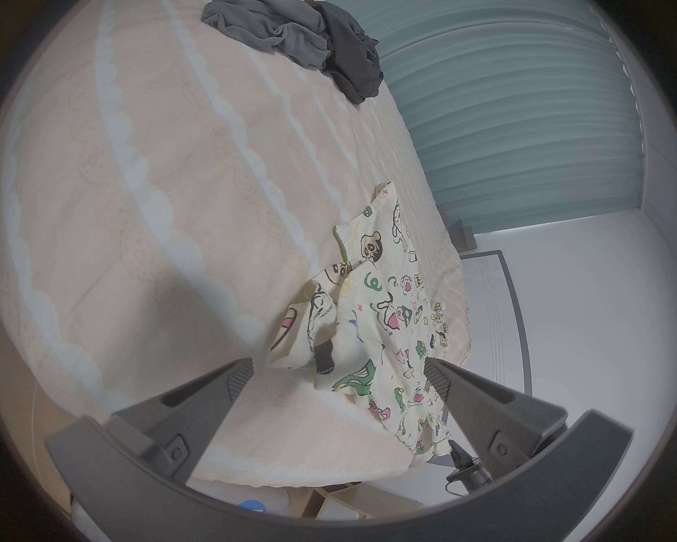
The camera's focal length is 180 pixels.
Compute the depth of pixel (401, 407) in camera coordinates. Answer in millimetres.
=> ~234 millimetres
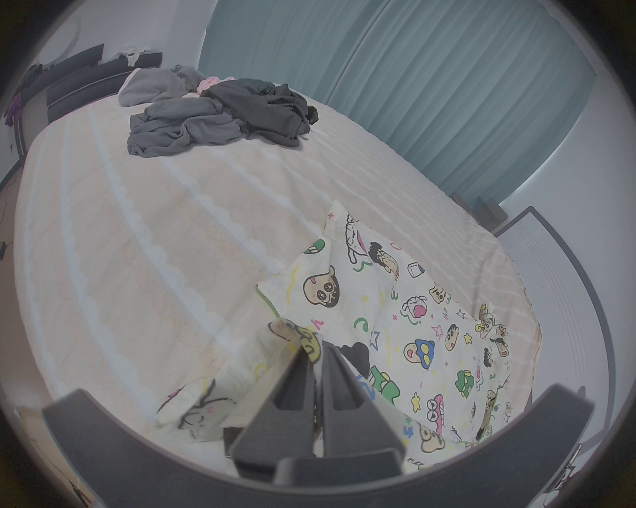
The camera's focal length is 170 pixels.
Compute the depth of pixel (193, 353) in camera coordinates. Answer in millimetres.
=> ~97 millimetres
